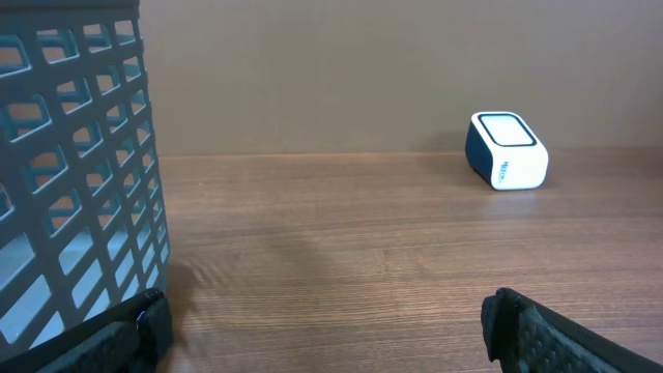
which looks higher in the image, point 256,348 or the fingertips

the fingertips

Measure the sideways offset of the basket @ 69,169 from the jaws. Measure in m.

0.127 metres to the left

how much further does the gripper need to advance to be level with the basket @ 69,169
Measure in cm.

about 7.8 centimetres

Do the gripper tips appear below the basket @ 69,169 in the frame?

yes

